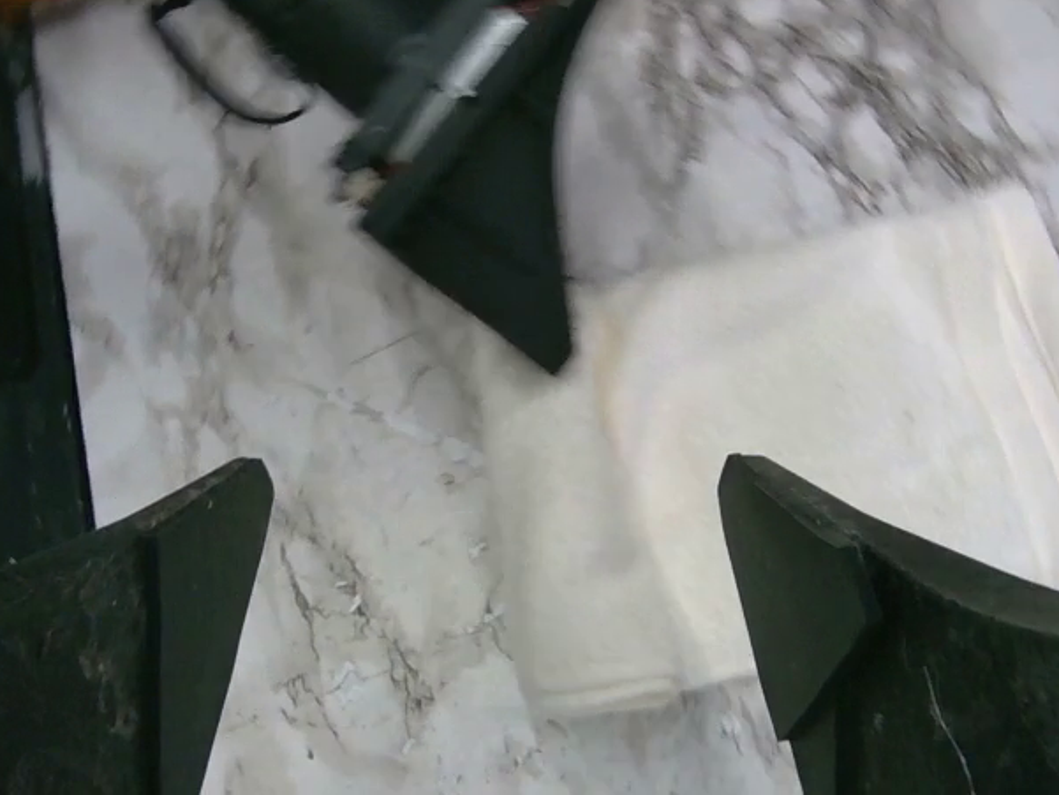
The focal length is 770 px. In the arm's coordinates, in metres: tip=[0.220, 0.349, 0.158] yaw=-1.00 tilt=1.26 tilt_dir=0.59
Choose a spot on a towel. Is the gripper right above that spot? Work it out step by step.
Towel: at (869, 353)
Where the gripper would land: (536, 566)
Gap right in the image: about 0.131 m
Gap up in the image: about 0.079 m
Image right, in the arm's axes = (cos(yaw), sin(yaw)) = (cos(-1.00), sin(-1.00)) = (0.540, -0.841)
Image up, in the arm's axes = (-sin(yaw), cos(yaw)) = (0.841, 0.540)
Move = gap right * image right + gap up * image up = 0.131 * (0.540, -0.841) + 0.079 * (0.841, 0.540) = (0.137, -0.068) m
New position = tip + move = (0.220, 0.349) + (0.137, -0.068) = (0.357, 0.281) m
Length of the move = sqrt(0.137^2 + (-0.068)^2) = 0.153 m
Lined up (within 0.02 m)? 0.153 >= 0.02, so no
